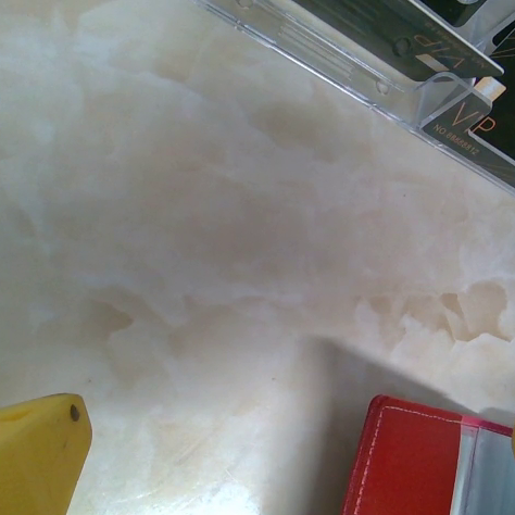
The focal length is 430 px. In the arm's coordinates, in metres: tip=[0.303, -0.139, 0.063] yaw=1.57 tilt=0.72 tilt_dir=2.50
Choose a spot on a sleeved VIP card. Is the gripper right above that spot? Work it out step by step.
Sleeved VIP card: pixel (443, 50)
Spot straight below the gripper: (228, 382)
Offset right in the picture ≈ 0.054 m
Offset up in the picture ≈ 0.106 m
Picture right, in the arm's axes = (cos(yaw), sin(yaw)) = (cos(1.57), sin(1.57)) = (0.001, 1.000)
Picture up, in the arm's axes = (-sin(yaw), cos(yaw)) = (-1.000, 0.001)
Move = offset right × picture right + offset up × picture up = 0.054 × (0.001, 1.000) + 0.106 × (-1.000, 0.001) = (-0.106, 0.054) m
Target = tip + move = (0.303, -0.139) + (-0.106, 0.054) = (0.197, -0.085) m
Distance to move = √((-0.106)² + 0.054²) = 0.119 m
Lined up (within 0.02 m)? 0.119 ≥ 0.02, so no
